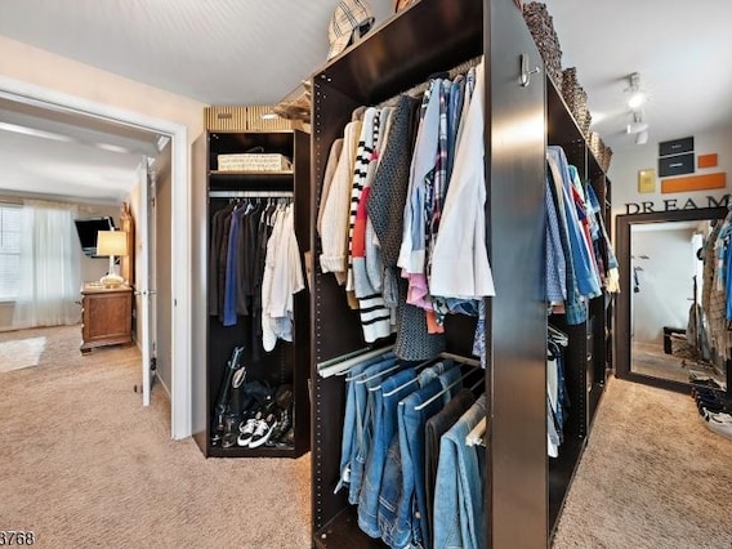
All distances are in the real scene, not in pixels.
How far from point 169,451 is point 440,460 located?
195cm

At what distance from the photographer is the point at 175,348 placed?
232 centimetres

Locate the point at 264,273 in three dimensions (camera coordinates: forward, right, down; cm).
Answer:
(199, -60, 0)

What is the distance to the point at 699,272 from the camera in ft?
9.29

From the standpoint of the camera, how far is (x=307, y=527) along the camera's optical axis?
58.3 inches

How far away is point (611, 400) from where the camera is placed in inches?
108

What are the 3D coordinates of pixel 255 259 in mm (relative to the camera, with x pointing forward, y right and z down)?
(2101, -687, -91)

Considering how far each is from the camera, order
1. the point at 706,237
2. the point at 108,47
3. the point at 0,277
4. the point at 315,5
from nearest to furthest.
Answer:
the point at 315,5
the point at 108,47
the point at 706,237
the point at 0,277

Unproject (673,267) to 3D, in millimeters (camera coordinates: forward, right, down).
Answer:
(2991, 2884, -64)

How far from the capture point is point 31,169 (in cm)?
437

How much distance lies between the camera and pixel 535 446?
1080 millimetres

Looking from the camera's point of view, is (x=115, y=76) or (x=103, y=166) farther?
(x=103, y=166)

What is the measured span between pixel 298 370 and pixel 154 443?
113 cm

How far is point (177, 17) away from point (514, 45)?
1579mm

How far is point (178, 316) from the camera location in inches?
90.7

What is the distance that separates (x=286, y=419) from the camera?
7.23ft

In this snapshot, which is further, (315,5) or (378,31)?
(315,5)

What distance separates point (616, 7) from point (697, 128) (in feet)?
6.89

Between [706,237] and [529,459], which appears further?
[706,237]

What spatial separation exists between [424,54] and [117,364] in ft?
14.8

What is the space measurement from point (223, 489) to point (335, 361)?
1.07m

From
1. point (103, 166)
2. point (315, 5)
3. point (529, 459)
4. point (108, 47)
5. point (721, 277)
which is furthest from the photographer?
point (103, 166)

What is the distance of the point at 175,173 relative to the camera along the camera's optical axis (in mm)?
2274
